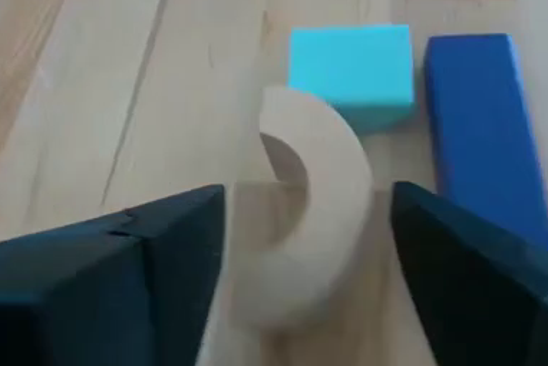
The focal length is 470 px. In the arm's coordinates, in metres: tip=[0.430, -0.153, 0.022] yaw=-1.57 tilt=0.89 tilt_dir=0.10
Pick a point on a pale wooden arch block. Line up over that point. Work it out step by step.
Pale wooden arch block: pixel (316, 198)
Spot straight below the gripper: (307, 204)
Error right in the picture ≈ 0.003 m
Error up in the picture ≈ 0.001 m
Picture right, in the arm's axes = (cos(yaw), sin(yaw)) = (cos(-1.57), sin(-1.57)) = (0.001, -1.000)
Picture up, in the arm's axes = (-sin(yaw), cos(yaw)) = (1.000, 0.001)
Move = error right * picture right + error up * picture up = 0.003 * (0.001, -1.000) + 0.001 * (1.000, 0.001) = (0.001, -0.003) m
New position = tip + move = (0.430, -0.153) + (0.001, -0.003) = (0.431, -0.156) m
Distance to move = sqrt(0.001^2 + (-0.003)^2) = 0.003 m
Lined up to begin with (within 0.02 m)? 0.003 < 0.02, so yes
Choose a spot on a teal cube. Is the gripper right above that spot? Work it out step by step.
Teal cube: pixel (349, 75)
Spot straight below the gripper: (307, 204)
Error right in the picture ≈ 0.014 m
Error up in the picture ≈ 0.042 m
Picture right, in the arm's axes = (cos(yaw), sin(yaw)) = (cos(-1.57), sin(-1.57)) = (0.001, -1.000)
Picture up, in the arm's axes = (-sin(yaw), cos(yaw)) = (1.000, 0.001)
Move = error right * picture right + error up * picture up = 0.014 * (0.001, -1.000) + 0.042 * (1.000, 0.001) = (0.042, -0.014) m
New position = tip + move = (0.430, -0.153) + (0.042, -0.014) = (0.472, -0.167) m
Distance to move = sqrt(0.042^2 + (-0.014)^2) = 0.044 m
Lined up (within 0.02 m)? 0.044 >= 0.02, so no
